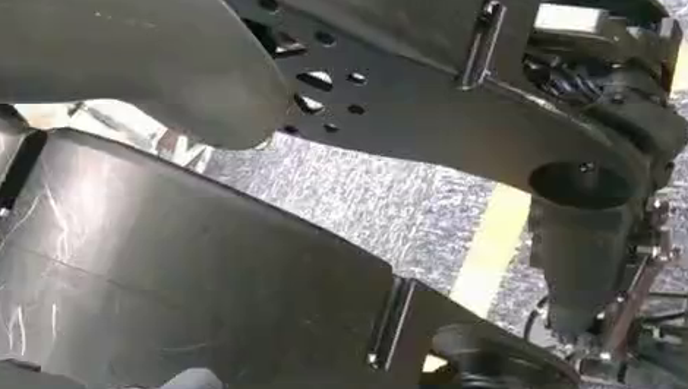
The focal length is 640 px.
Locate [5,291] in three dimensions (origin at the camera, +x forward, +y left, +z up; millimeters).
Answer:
(194, 109, -31)

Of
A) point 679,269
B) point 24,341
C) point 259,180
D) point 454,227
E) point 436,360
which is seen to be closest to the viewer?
point 24,341

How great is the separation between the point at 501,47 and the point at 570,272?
0.638ft

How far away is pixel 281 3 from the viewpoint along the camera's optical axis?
246 mm

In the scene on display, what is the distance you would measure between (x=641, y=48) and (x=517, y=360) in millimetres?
141

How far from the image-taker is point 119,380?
19.4cm

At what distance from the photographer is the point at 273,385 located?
21.1cm

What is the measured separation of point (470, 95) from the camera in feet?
0.878

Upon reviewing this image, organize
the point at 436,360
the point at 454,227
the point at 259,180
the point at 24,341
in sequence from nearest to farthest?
the point at 24,341, the point at 436,360, the point at 454,227, the point at 259,180

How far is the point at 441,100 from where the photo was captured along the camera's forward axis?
27.4cm

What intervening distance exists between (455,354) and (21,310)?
163 millimetres

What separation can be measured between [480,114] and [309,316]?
11.8cm

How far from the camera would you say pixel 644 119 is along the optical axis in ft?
0.928

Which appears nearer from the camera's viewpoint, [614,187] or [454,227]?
[614,187]

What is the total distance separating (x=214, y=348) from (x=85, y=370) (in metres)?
0.042

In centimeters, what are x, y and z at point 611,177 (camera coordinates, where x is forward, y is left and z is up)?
(30.5, -12.3, 0.7)

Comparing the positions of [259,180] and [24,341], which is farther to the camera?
[259,180]

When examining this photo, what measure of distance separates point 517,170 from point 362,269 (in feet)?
0.380

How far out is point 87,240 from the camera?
202 millimetres

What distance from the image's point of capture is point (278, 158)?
1074mm

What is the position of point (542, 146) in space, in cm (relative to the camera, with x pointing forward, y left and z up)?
(29.0, -8.6, 2.0)

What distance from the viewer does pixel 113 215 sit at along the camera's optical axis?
0.677 ft
